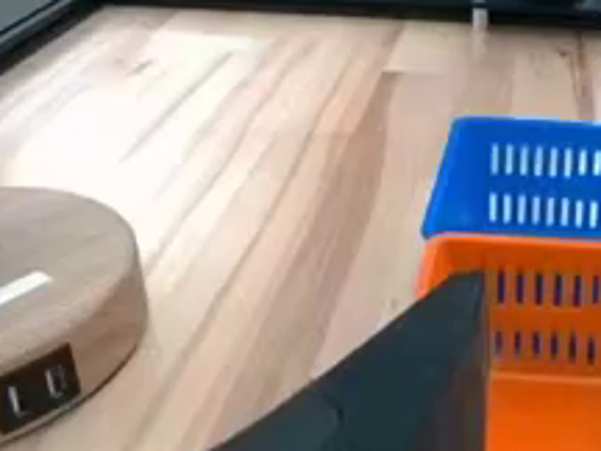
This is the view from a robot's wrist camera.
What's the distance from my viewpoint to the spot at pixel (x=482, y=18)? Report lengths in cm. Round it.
72 cm
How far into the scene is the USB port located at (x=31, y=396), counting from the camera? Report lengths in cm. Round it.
35 cm
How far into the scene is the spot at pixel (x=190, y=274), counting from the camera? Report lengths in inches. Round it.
17 in
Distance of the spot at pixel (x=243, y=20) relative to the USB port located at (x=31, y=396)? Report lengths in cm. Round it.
46 cm
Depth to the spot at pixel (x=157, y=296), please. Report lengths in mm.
422 mm
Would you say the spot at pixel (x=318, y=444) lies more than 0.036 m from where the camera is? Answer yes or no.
Yes
